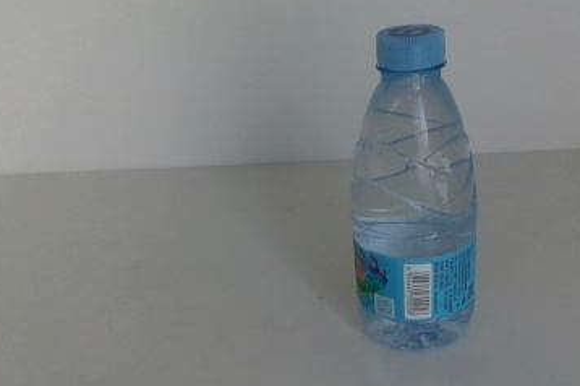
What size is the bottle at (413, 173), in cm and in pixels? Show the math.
Physical size ~ 16.8 cm
Endpoints: (413, 25), (413, 349)
Apparent size = 349 - 25 = 324 px
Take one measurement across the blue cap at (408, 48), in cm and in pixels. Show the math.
Physical size ~ 3.0 cm
Endpoints: (376, 48), (444, 48)
Apparent size = 444 - 376 = 68 px
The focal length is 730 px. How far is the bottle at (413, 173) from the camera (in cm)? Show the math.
Distance from the camera = focal length * physical size / apparent size = 730 * 16.8 / 324 = 37.9 cm
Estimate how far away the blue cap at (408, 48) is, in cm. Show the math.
Distance from the camera = focal length * physical size / apparent size = 730 * 3.0 / 68 = 32.2 cm
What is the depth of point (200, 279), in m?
0.48
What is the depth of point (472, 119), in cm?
62.1
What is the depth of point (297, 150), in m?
0.64
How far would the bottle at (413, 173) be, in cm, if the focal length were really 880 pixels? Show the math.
Distance from the camera = focal length * physical size / apparent size = 880 * 16.8 / 324 = 45.6 cm
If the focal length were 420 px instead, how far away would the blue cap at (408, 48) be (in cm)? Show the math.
Distance from the camera = focal length * physical size / apparent size = 420 * 3.0 / 68 = 18.5 cm
